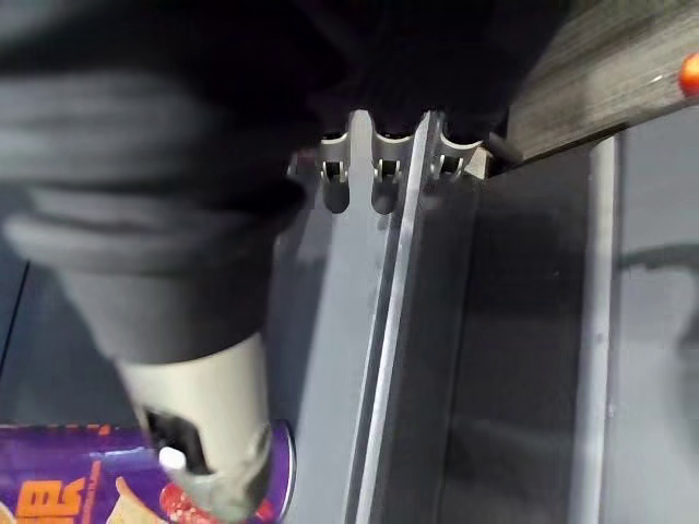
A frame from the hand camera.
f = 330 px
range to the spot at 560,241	45.7 cm
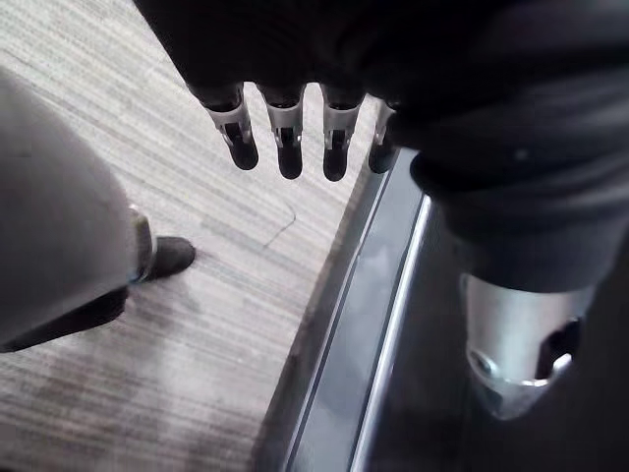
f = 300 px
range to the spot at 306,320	60.8 cm
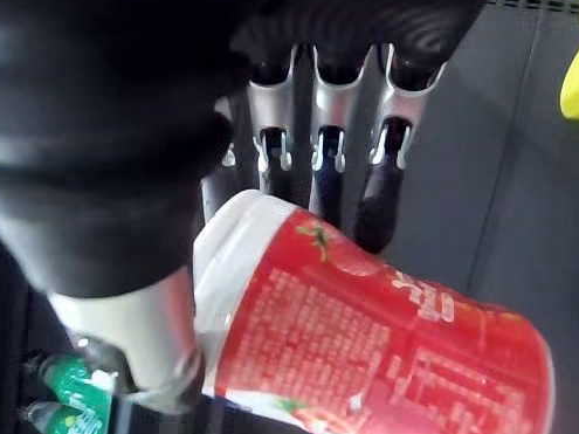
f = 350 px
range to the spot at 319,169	15.5 cm
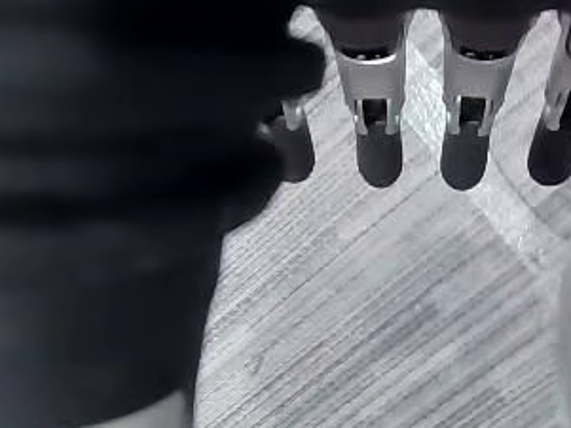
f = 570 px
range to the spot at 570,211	55.0 cm
